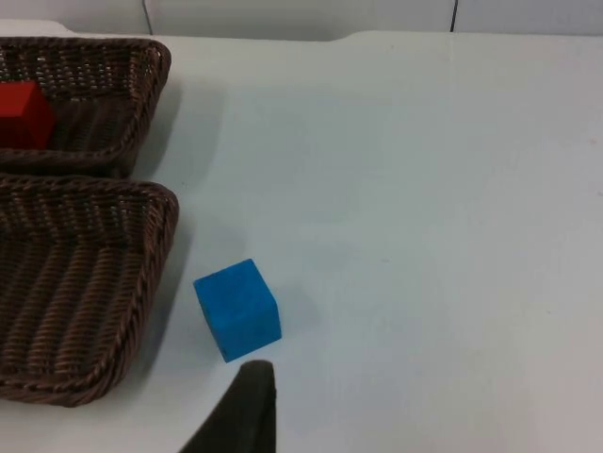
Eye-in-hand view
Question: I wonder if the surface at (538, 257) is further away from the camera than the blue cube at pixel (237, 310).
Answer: Yes

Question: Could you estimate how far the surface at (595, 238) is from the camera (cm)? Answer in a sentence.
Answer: The distance from the camera to the surface at (595, 238) is 50.6 cm.

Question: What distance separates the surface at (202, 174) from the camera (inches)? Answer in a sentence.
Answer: The range from the camera to the surface at (202, 174) is 22.9 in.

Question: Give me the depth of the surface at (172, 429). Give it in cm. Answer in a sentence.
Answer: In this image, the depth of the surface at (172, 429) is roughly 41.3 cm.

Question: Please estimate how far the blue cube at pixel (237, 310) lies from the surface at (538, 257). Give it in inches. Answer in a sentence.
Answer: The real-world distance between the blue cube at pixel (237, 310) and the surface at (538, 257) is approximately 10.4 in.

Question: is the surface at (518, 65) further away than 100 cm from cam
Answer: No

